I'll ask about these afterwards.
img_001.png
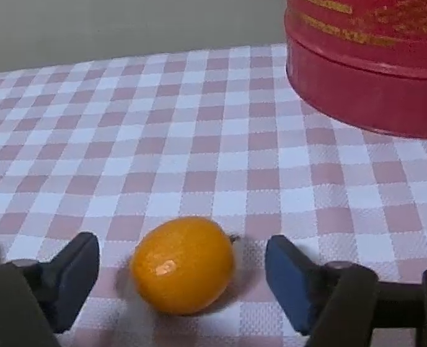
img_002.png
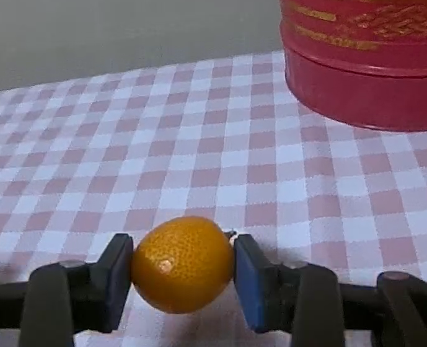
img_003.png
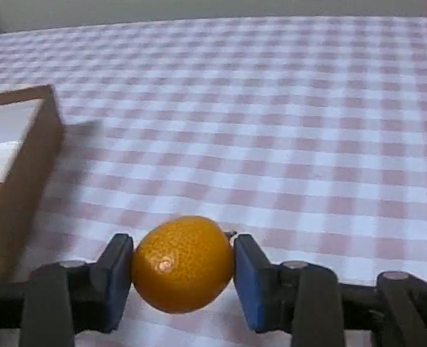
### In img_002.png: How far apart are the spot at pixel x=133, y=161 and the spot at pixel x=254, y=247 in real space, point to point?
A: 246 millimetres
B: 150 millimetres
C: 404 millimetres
B

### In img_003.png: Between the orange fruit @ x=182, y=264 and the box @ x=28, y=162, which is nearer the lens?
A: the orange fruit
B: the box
A

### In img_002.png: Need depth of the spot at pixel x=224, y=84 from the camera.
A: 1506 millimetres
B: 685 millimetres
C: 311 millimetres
C

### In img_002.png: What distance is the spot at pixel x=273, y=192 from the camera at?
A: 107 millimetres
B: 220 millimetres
B

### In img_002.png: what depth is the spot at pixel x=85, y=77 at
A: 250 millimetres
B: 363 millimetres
B

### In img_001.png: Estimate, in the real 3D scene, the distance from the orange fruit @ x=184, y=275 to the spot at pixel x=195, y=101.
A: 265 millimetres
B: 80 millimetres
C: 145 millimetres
C

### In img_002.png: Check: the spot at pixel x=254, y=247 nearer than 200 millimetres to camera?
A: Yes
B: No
A

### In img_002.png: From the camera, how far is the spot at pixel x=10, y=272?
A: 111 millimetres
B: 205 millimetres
B

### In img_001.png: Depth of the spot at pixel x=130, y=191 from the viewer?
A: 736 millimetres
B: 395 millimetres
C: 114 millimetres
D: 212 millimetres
D

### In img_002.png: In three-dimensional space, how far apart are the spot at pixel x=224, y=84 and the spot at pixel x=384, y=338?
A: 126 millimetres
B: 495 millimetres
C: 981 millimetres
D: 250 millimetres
D

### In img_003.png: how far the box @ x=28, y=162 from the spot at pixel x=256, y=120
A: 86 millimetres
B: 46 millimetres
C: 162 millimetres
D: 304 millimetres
C

